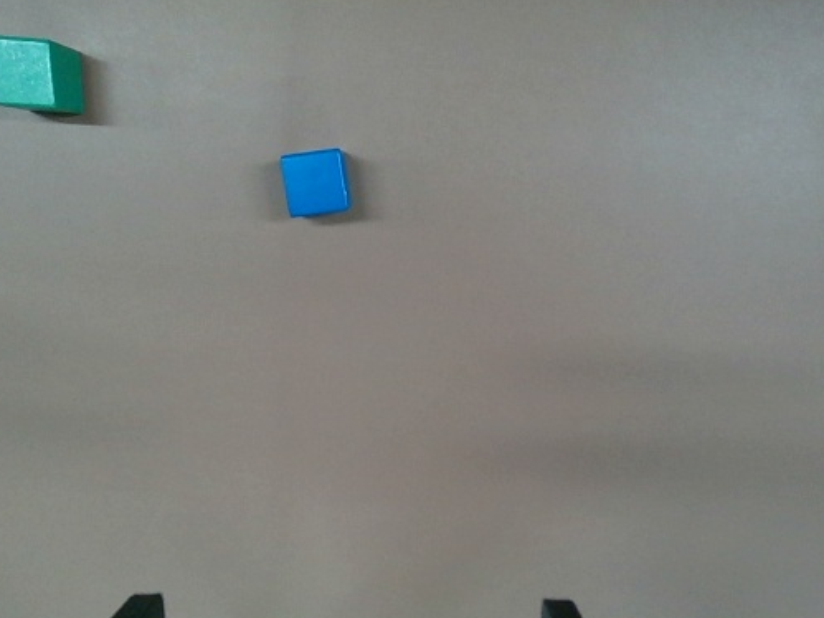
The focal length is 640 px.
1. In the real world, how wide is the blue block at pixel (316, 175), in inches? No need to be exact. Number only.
2
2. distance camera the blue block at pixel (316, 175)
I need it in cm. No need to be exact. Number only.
52
